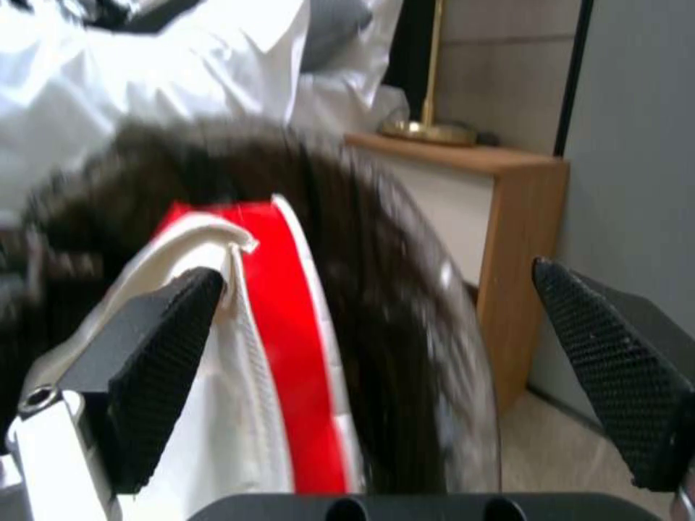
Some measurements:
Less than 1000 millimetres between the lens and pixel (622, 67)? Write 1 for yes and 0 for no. 1
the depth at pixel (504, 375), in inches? 30 inches.
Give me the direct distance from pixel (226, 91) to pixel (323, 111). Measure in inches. 10 inches.
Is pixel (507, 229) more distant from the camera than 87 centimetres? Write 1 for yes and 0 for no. 0
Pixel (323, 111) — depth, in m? 0.75 metres.
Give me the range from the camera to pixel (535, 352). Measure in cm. 88 centimetres.
